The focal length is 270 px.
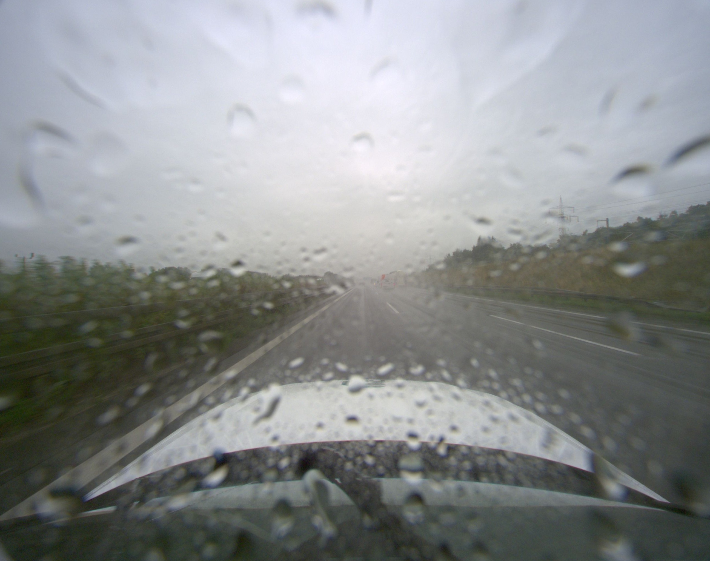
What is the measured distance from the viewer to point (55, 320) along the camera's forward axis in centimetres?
360

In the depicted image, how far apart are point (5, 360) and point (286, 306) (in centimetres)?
912

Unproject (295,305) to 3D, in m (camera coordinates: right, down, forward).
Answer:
(-3.50, 1.43, 14.45)

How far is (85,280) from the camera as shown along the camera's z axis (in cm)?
416

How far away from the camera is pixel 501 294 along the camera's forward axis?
23.7 meters

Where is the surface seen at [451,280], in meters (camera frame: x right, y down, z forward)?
(13.01, 0.18, 37.69)

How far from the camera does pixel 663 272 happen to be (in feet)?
50.0

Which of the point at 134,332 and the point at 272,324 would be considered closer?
the point at 134,332

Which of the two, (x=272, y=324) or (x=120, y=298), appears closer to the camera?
(x=120, y=298)

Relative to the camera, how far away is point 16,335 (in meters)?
3.38

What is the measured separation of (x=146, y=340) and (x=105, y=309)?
0.82 meters

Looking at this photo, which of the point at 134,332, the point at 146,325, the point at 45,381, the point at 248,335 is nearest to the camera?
the point at 45,381

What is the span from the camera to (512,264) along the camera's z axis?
119 feet

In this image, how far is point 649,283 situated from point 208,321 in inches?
879

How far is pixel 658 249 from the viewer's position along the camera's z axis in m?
18.6

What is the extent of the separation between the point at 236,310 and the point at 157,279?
268 centimetres

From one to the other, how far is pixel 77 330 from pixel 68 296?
52 cm

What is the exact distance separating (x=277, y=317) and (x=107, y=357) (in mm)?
6763

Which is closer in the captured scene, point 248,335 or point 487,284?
point 248,335

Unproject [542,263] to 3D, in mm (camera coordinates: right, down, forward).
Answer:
(20565, -1694, 29905)

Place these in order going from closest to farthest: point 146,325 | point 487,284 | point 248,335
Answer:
1. point 146,325
2. point 248,335
3. point 487,284

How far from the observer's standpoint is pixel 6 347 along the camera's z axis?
3180mm

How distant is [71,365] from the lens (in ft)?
11.8
